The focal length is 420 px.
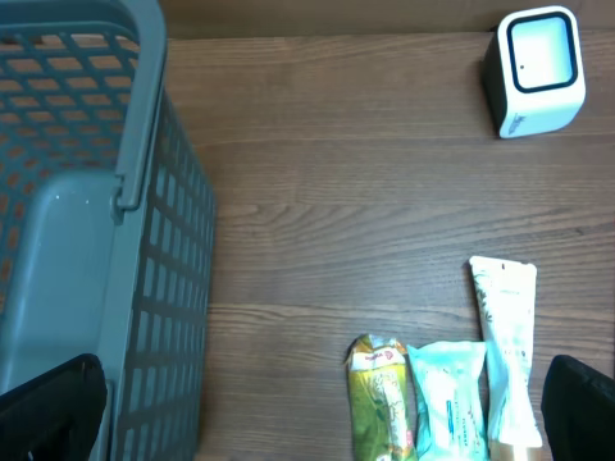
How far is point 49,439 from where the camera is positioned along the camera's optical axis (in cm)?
7.7

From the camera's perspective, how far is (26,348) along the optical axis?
1.544ft

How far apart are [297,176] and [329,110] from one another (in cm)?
10.1

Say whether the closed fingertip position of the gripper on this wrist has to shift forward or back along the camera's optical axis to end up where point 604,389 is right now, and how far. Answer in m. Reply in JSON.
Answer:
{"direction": "back", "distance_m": 0.023}

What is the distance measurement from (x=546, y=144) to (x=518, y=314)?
22.6 cm

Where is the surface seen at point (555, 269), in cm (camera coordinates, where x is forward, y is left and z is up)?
(46.7, -28.4, -4.5)

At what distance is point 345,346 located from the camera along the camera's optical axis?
1.526 ft

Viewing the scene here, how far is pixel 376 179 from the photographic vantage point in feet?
1.70

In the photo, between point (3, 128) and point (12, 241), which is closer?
point (3, 128)

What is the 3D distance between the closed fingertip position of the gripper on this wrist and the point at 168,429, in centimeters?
29.5

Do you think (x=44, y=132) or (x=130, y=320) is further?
(x=44, y=132)

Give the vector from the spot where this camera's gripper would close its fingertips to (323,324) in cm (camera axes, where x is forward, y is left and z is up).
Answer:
(37.9, -1.7, -7.3)

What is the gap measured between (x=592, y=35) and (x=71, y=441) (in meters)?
0.70

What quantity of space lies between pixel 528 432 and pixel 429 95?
0.40m

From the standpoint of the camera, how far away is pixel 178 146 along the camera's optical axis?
345 millimetres

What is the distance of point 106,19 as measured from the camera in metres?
0.29

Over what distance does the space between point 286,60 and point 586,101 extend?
398 millimetres

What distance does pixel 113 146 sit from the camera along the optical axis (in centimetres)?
47.1

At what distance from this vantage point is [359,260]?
491 millimetres

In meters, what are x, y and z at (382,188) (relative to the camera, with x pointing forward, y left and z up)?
(0.513, -0.093, 0.051)

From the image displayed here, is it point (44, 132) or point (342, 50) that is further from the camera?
point (342, 50)

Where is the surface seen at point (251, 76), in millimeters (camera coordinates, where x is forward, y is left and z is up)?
(578, 77, 214)

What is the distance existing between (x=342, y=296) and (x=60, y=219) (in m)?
0.35

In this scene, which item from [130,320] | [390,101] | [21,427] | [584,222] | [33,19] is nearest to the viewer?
[21,427]

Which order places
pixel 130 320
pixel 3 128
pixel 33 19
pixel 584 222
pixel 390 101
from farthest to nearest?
1. pixel 390 101
2. pixel 584 222
3. pixel 3 128
4. pixel 33 19
5. pixel 130 320

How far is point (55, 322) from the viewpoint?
476mm

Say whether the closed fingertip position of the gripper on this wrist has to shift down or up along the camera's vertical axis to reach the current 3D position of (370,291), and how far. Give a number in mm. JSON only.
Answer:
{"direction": "down", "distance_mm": 36}
